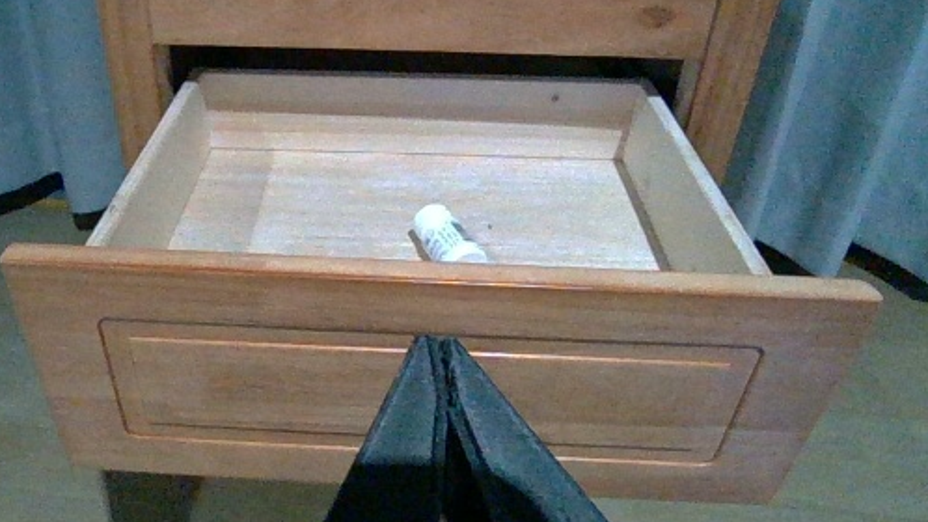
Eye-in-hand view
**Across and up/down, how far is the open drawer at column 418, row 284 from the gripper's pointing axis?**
0.014 m right, then 0.111 m down

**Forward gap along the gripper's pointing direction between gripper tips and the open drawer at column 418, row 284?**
0.173 m

